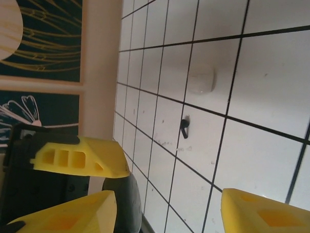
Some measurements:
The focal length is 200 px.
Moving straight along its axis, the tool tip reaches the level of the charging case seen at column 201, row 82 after 23.8 cm.
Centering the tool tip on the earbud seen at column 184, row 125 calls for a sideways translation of 3.2 cm to the right.
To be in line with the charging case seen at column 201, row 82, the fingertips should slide 5.4 cm to the right.
